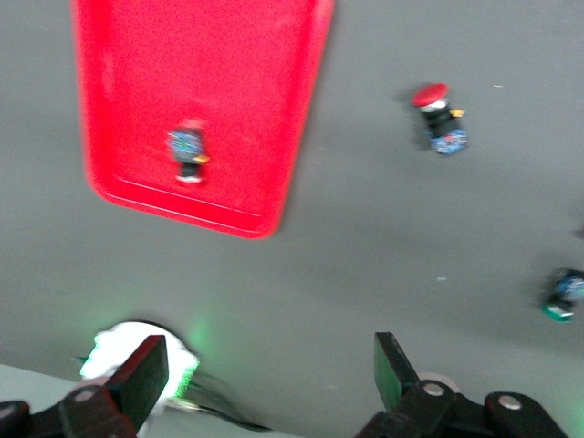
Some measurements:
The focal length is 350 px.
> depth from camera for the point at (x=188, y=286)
Roughly 0.593 m
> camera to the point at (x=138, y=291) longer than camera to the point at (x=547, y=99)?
Yep
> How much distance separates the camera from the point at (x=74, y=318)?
Roughly 0.665 m
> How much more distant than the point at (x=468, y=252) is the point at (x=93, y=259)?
Roughly 0.080 m
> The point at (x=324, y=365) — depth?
Roughly 0.656 m
